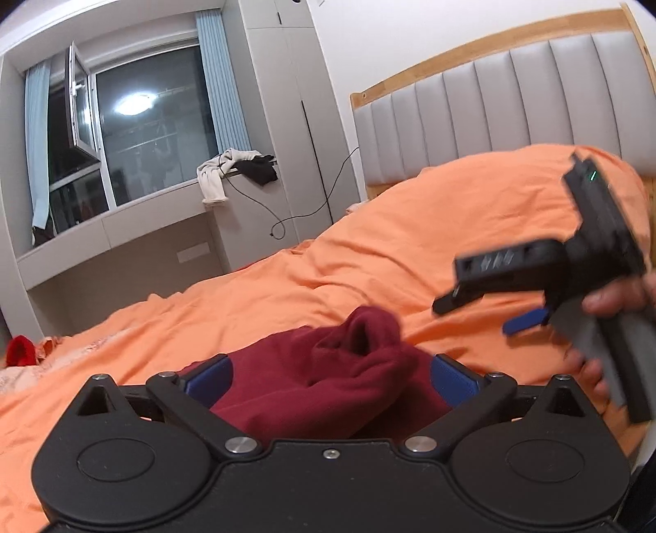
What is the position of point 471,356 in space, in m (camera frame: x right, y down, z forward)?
(0.148, 0.079, 0.304)

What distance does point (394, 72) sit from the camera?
4.627ft

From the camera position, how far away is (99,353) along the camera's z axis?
0.483 meters

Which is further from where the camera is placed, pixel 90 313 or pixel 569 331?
pixel 90 313

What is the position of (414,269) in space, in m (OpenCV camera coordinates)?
(0.129, -0.023, 0.492)

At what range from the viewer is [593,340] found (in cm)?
15.8

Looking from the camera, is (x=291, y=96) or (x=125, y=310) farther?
(x=291, y=96)

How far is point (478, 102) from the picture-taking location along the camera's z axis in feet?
2.899

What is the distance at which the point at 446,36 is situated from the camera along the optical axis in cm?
103.3

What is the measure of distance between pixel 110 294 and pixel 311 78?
216.7 centimetres

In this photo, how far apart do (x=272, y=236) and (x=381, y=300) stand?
155.1 centimetres

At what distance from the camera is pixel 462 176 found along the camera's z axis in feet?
1.884

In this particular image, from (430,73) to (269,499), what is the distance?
55.69 inches

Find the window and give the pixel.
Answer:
[135,135]

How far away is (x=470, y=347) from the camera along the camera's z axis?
0.323m

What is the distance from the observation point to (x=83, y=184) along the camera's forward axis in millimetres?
1758

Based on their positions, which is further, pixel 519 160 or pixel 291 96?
pixel 291 96

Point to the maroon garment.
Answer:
[328,377]

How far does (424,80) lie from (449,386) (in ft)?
4.356

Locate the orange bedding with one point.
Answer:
(287, 287)
